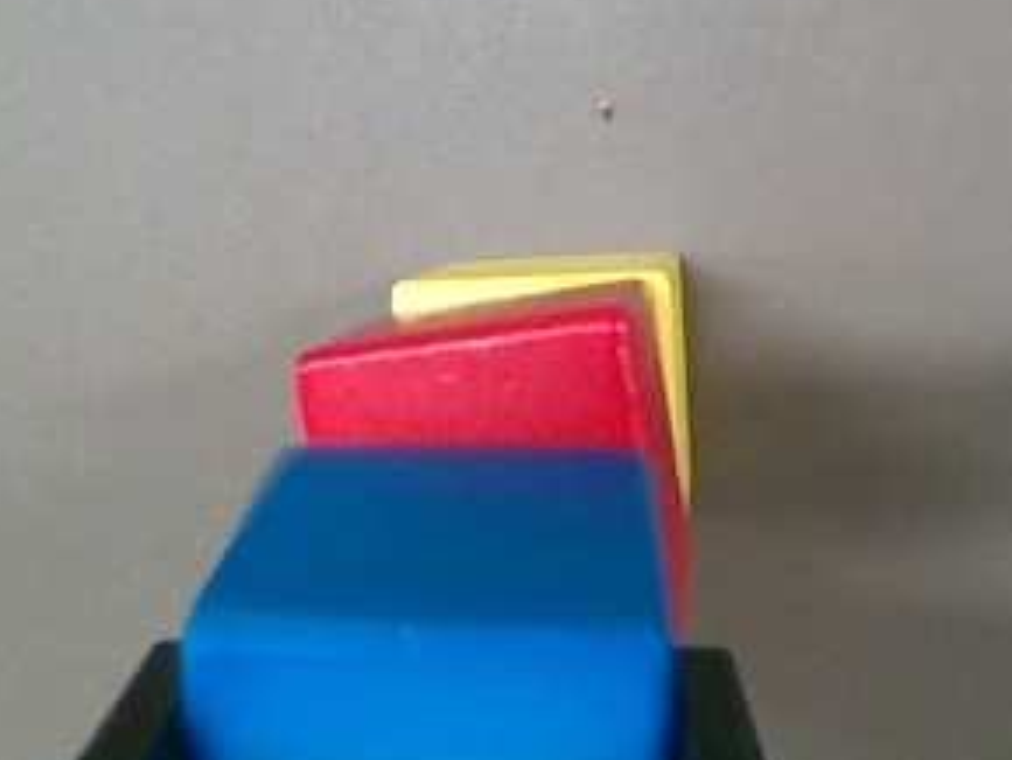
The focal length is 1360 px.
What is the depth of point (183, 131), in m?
0.293
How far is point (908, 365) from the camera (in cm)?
27.6
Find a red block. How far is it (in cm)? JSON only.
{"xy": [551, 365], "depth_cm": 18.4}
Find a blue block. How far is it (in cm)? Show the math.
Position in the image: (428, 646)
Opposite edges: (190, 742), (667, 742)
Size in pixels = 667 - 190 = 477 px
Actual size ~ 4.7 cm
Distance from the camera = focal length * actual size / size in pixels = 1360 * 4.7 / 477 = 13.4 cm
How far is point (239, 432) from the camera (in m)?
0.295
